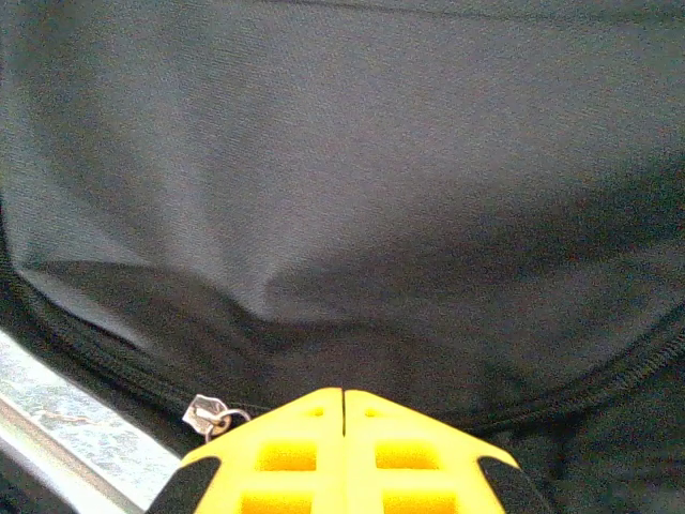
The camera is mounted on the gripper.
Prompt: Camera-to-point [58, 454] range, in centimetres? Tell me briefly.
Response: I'd estimate 25.5 centimetres.

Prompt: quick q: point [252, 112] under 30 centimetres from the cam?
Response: yes

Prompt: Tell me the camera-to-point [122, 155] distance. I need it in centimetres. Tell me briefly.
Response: Somewhere near 16.5 centimetres.

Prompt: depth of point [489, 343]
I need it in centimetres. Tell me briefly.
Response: Maybe 18.0 centimetres.

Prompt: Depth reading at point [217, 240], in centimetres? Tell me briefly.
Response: Close to 16.4 centimetres.

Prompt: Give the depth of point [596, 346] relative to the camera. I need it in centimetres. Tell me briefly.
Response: It's roughly 17.1 centimetres from the lens.

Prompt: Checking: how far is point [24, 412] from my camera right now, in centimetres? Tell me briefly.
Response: I'd say 26.3 centimetres.

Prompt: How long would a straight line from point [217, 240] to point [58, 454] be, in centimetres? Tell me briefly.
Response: About 20.2 centimetres.

